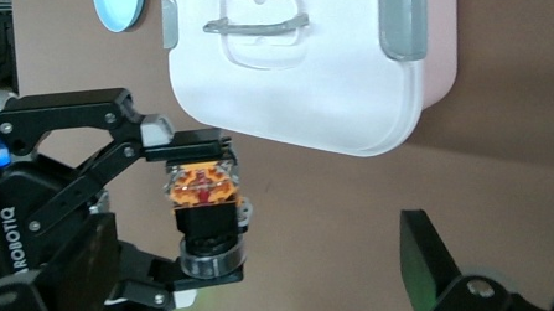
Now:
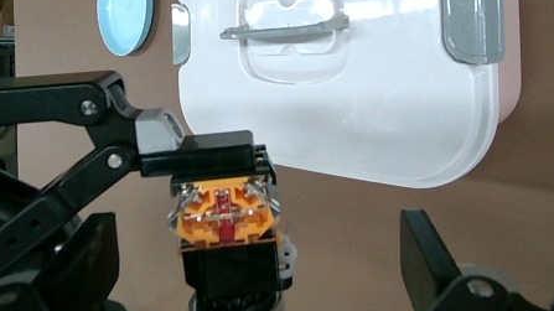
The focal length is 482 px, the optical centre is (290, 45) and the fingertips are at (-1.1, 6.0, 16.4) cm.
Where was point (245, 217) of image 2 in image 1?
[215, 187]
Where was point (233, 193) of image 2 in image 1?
[207, 172]
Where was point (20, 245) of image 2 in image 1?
[69, 206]
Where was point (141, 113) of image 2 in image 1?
[144, 118]
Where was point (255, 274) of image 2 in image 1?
[223, 223]
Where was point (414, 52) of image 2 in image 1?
[359, 48]
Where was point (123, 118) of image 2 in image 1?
[132, 123]
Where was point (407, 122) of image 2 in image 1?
[353, 104]
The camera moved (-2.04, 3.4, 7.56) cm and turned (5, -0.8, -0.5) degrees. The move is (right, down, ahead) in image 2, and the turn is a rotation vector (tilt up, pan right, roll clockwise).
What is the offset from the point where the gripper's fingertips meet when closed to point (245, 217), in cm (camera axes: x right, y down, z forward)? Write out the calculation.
Match in image 1: (215, 187)
Lens distortion: small
Corrected for the turn = (215, 187) rotated by (-5, 0.8, 0.5) degrees = (218, 233)
Shift in x = 218 − 245 = -27 px
Pixels from centre = 218 − 290 = -72 px
Depth = (focal length × move right − pixels from centre × move ahead) ÷ shift = (482 × (-2.04) − (-72) × 7.56) ÷ (-27) = (-983.28 − (-544.32)) ÷ (-27) = -438.96 ÷ (-27) = 16.3 cm
Right of the camera = (x − centre x) × depth ÷ focal length = (245 − 290) × 16.3 ÷ 482 = -1.5 cm
Down from the camera = (y − centre y) × depth ÷ focal length = (217 − 45) × 16.3 ÷ 482 = 5.8 cm
From the fingertips = (right, down, depth) − fingertips = (-1.5, 5.8, 16.3) − (-1.1, 6.0, 16.4) = (-0.4, -0.2, -0.1) cm
Between the fingers? yes
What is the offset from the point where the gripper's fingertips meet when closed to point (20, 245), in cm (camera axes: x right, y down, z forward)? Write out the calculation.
Match in image 1: (69, 206)
Lens distortion: small
Corrected for the turn = (69, 206) rotated by (-5, 0.8, 0.5) degrees = (68, 251)
Shift in x = 68 − 20 = 48 px
Pixels from centre = 68 − 290 = -222 px
Depth = (focal length × move right − pixels from centre × move ahead) ÷ shift = (482 × (-2.04) − (-222) × 7.56) ÷ 48 = (-983.28 − (-1678.32)) ÷ 48 = 695.04 ÷ 48 = 14.5 cm
Right of the camera = (x − centre x) × depth ÷ focal length = (20 − 290) × 14.5 ÷ 482 = -8.1 cm
Down from the camera = (y − centre y) × depth ÷ focal length = (245 − 45) × 14.5 ÷ 482 = 6.0 cm
From the fingertips = (right, down, depth) − fingertips = (-8.1, 6.0, 14.5) − (-1.1, 6.0, 16.4) = (-7.0, 0.0, -1.9) cm
Between the fingers? no
